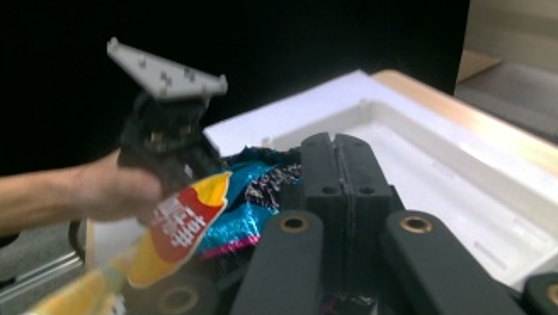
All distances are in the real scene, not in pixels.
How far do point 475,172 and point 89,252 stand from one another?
1.525ft

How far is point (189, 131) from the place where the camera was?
1.053ft

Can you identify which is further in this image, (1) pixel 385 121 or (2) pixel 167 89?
(1) pixel 385 121

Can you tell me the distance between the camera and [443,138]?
44.2cm

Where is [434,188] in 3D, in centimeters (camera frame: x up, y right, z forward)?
(-3.6, 18.3, 42.5)

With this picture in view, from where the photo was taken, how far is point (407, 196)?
1.387 feet

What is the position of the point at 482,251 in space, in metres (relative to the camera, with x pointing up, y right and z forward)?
(-0.089, 0.195, 0.346)

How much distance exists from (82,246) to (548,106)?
6.367ft

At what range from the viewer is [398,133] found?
519 millimetres

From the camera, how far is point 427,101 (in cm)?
61.5

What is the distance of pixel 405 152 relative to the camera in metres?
0.489

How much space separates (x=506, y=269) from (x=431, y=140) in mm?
184

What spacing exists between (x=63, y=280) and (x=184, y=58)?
0.913 m

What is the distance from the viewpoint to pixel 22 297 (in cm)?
133.7

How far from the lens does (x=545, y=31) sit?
53.08 inches

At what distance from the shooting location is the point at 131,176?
280 mm

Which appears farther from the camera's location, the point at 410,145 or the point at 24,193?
the point at 410,145

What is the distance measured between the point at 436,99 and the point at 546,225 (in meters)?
0.317

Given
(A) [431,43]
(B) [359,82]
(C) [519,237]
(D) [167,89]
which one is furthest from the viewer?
(A) [431,43]

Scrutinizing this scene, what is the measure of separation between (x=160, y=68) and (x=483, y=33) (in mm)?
1720

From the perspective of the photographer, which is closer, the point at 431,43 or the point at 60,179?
the point at 60,179

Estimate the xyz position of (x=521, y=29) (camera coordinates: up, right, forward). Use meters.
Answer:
(0.522, 0.992, 1.429)

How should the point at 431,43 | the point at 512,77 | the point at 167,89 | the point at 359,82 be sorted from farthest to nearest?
the point at 512,77 → the point at 431,43 → the point at 359,82 → the point at 167,89
